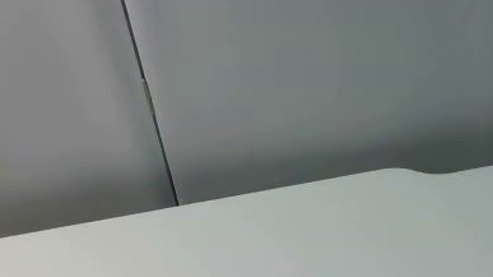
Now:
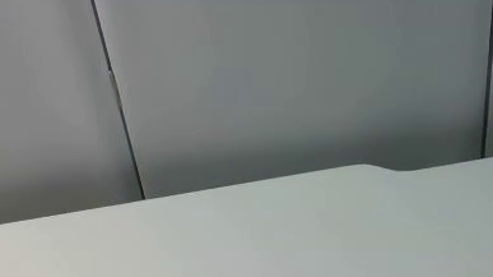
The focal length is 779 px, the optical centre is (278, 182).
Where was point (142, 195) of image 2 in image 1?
[175, 201]
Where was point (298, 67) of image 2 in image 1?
[330, 71]
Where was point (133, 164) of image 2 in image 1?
[166, 169]
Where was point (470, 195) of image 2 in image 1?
out of view
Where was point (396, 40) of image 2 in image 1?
[428, 42]
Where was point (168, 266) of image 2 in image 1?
[203, 271]
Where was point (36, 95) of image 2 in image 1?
[71, 103]
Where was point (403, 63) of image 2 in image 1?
[435, 65]
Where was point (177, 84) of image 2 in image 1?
[209, 91]
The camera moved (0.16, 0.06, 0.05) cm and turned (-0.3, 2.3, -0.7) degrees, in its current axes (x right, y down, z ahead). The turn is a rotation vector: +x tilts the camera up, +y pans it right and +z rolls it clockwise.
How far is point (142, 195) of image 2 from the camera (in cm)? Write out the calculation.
Same point in image 1: (175, 201)
Lens distortion: small
With the camera's turn undone = (175, 201) rotated by (0.3, -2.3, 0.7) degrees = (143, 196)
Disparity in x = 143 − 142 = 1 px, too small to triangulate
Depth ≈ 93.1 cm
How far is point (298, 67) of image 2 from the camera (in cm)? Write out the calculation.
Same point in image 1: (330, 71)
Lens distortion: small
With the camera's turn undone = (330, 71) rotated by (0.3, -2.3, 0.7) degrees = (300, 68)
Disparity in x = 300 − 298 = 2 px, too small to triangulate
Depth ≈ 85.2 cm
